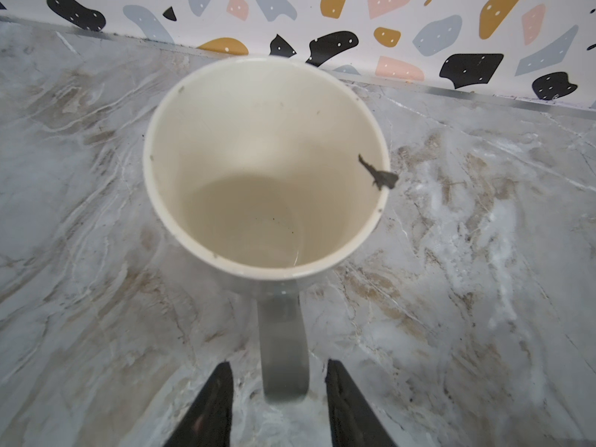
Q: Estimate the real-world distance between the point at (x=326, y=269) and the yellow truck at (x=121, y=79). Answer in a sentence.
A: This image doesn't seem to have a yellow truck in it.
